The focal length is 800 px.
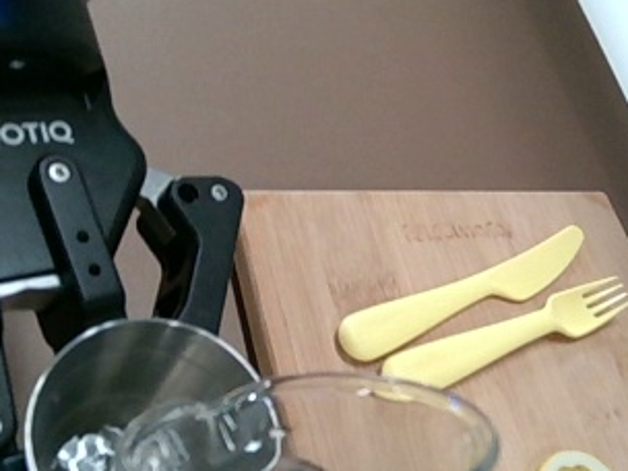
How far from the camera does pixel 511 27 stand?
56.7cm

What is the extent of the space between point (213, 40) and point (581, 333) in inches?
10.02

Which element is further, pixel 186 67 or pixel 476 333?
pixel 186 67

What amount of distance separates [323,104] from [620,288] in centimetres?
19.7

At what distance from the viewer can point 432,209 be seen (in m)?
0.416

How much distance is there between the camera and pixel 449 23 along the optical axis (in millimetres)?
540

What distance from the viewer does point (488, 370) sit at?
37.2 centimetres

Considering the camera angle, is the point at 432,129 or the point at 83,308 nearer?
the point at 83,308

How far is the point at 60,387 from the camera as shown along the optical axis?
0.179 m

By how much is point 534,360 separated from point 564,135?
19.7 centimetres

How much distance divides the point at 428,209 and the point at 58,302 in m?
0.251

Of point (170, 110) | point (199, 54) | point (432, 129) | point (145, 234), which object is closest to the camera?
point (145, 234)

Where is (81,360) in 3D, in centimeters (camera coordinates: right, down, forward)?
(-5.0, 2.7, 18.1)

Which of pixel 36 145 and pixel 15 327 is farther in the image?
pixel 15 327

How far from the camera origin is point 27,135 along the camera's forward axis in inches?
7.98

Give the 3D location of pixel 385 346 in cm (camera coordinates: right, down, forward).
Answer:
(3.2, 4.9, 35.2)

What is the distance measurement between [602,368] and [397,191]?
14.3 centimetres

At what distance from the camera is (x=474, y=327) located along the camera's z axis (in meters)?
0.379

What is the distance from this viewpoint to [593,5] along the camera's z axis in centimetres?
63.9

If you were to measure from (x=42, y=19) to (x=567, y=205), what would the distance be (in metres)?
0.341

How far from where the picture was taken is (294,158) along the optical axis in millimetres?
423

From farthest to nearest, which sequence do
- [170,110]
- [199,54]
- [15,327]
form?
[199,54], [170,110], [15,327]

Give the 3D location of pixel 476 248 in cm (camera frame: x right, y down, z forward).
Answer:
(8.5, 0.7, 41.1)
